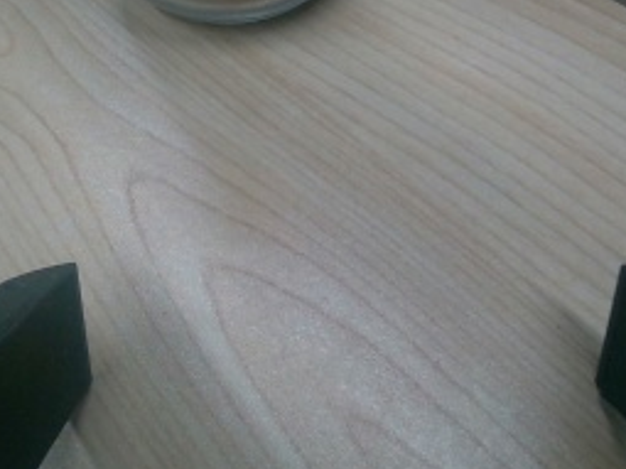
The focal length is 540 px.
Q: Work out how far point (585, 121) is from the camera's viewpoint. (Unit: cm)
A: 10.2 centimetres.
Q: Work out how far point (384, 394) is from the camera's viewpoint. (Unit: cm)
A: 7.8 centimetres.
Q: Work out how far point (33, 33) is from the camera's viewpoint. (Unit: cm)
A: 11.2 centimetres.
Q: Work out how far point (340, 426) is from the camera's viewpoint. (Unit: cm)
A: 7.5 centimetres.
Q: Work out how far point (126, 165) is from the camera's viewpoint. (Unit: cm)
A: 9.6 centimetres.
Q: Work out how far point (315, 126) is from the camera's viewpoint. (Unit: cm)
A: 10.1 centimetres.
